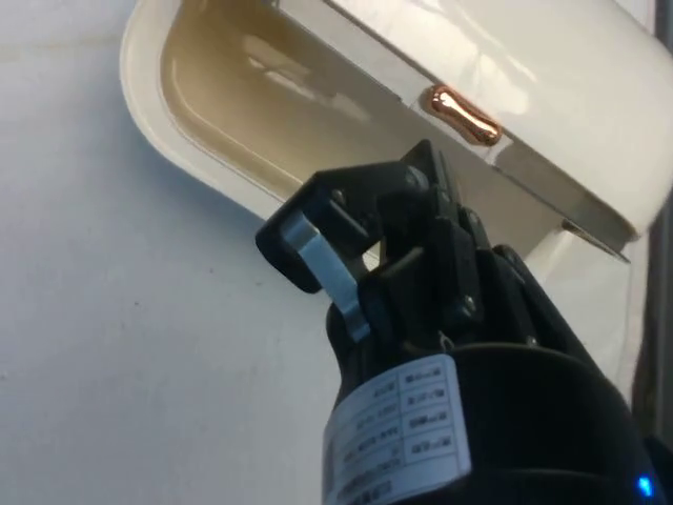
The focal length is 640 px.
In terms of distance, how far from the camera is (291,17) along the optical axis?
30.2 cm

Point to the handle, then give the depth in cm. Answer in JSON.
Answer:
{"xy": [463, 114], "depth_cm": 32.4}

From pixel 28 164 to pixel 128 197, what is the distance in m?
0.083

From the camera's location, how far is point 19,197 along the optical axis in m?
0.548

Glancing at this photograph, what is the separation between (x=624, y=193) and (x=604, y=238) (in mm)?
39

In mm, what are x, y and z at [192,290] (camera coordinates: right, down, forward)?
(-136, 25, 596)

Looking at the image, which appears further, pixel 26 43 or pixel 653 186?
pixel 26 43

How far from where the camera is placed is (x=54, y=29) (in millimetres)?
517

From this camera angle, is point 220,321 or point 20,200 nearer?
point 20,200

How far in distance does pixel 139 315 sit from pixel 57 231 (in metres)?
0.102

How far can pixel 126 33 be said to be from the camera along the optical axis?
0.404 metres

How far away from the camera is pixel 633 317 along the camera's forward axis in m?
0.681

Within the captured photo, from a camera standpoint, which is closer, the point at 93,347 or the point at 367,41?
the point at 367,41

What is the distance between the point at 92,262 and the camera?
57.3 cm

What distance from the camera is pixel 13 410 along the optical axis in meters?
0.598

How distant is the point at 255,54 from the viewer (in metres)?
0.533

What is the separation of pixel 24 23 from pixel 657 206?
482 mm

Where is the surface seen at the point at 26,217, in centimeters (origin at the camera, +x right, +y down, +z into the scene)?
(-26.7, -4.0, 55.3)
